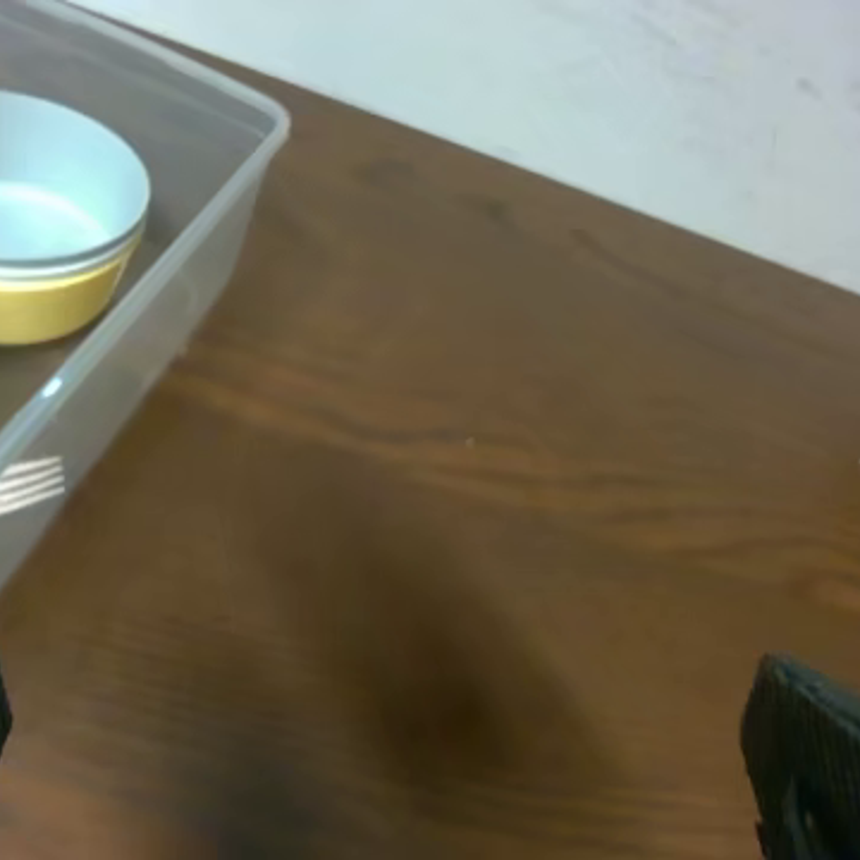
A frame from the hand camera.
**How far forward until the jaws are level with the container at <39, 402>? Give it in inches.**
Approximately 4.6 in.

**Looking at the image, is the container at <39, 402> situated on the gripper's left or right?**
Left.

